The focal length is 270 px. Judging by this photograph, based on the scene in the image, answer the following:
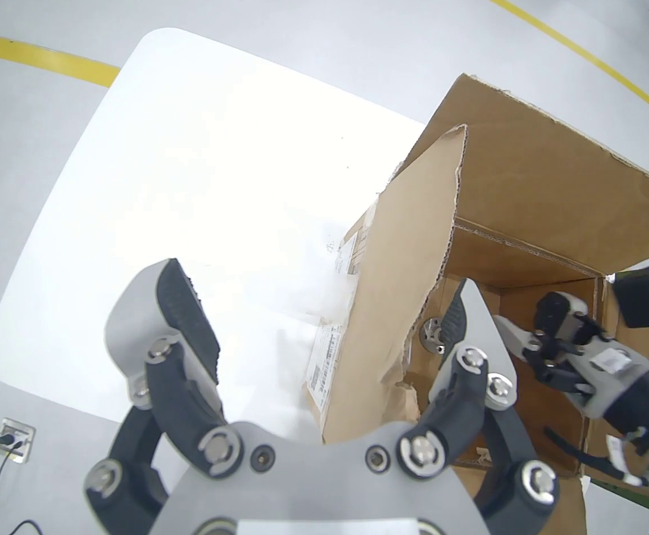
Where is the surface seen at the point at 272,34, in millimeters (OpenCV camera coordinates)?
(-232, -1040, 1164)

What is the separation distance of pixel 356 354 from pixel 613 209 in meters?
0.266

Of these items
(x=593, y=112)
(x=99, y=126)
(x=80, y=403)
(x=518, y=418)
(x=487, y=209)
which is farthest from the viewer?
(x=593, y=112)

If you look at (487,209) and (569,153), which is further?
(487,209)

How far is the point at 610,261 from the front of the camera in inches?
11.39

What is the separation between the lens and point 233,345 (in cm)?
37.5

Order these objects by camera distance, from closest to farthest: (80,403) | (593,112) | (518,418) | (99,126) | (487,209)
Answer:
(518,418) → (487,209) → (80,403) → (99,126) → (593,112)

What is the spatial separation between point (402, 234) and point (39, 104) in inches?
57.70

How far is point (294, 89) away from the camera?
0.453m

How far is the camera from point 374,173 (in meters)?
0.456

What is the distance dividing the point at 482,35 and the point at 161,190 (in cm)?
194.8

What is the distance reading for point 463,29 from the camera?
1412 millimetres

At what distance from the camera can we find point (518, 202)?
0.813 feet

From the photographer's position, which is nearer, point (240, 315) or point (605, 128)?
point (240, 315)

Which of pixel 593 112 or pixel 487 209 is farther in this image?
pixel 593 112

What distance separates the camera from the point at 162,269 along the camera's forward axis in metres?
0.095

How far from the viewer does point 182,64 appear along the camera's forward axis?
422mm

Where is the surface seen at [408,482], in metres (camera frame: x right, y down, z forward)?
(0.018, 0.046, 0.055)

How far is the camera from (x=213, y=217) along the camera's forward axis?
0.396m

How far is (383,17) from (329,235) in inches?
60.53

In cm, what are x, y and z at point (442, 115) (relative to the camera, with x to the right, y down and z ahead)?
(8.6, -11.1, 19.4)

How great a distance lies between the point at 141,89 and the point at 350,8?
1.398m

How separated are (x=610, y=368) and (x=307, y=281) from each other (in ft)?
1.111
